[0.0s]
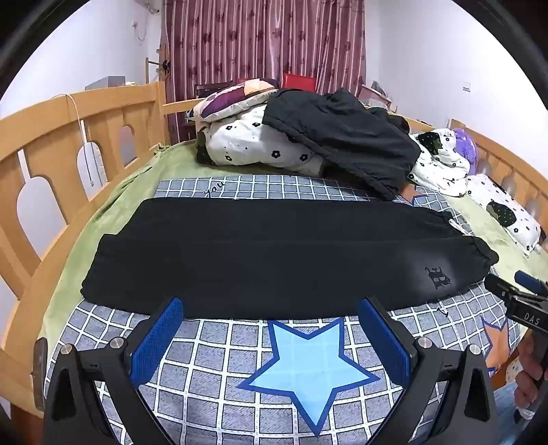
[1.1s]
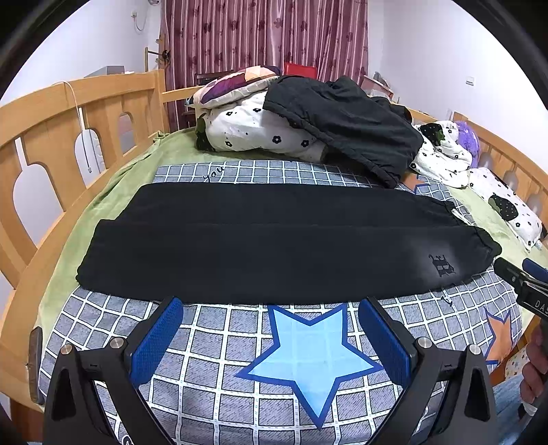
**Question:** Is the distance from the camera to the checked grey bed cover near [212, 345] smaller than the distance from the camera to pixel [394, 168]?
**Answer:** Yes.

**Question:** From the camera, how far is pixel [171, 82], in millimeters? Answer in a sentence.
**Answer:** The camera is 1662 mm from pixel [171, 82].

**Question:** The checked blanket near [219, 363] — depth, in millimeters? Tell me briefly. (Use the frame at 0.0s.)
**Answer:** 230 mm from the camera.

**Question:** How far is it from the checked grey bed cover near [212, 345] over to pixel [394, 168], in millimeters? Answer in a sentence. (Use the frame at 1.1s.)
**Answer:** I'd say 619 mm.

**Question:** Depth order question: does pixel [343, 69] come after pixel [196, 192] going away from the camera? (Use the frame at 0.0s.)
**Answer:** Yes.

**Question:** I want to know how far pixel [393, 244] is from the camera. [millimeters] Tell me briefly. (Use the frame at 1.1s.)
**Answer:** Approximately 345 mm.

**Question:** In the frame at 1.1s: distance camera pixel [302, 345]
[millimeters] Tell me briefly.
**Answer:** About 233 mm.

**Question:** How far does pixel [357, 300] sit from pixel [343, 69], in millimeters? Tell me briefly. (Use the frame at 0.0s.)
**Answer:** Around 2665 mm, point to point.

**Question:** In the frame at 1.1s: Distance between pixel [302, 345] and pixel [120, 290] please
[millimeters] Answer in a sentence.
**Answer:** My estimate is 284 mm.

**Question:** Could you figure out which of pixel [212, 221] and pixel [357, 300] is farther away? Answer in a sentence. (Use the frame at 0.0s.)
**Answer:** Pixel [212, 221] is deeper.

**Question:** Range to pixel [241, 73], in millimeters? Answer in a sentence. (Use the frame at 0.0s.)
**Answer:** It's 1748 mm away.

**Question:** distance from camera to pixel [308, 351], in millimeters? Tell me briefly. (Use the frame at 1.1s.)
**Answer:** Depth: 226 mm.

